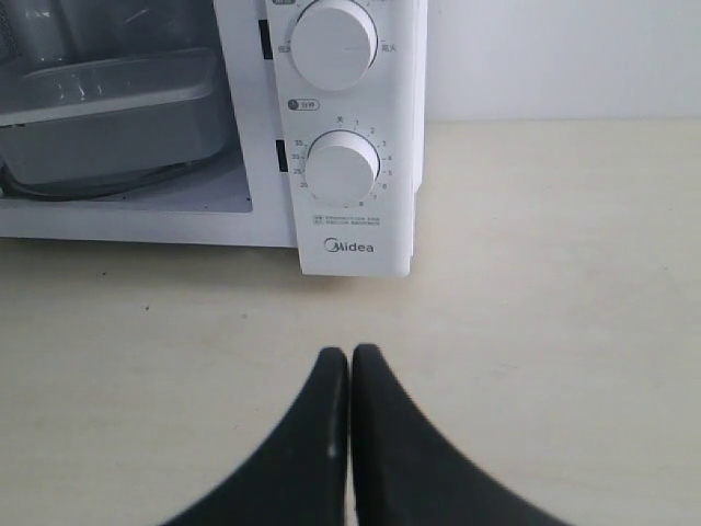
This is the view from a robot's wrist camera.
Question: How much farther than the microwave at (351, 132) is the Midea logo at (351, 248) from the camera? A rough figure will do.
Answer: By about 2 inches.

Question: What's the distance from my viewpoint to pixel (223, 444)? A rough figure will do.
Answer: Pixel (223, 444) sits about 12 inches away.

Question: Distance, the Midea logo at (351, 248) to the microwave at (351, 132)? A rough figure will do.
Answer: About 4 inches.

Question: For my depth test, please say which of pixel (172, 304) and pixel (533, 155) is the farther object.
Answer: It's pixel (533, 155).

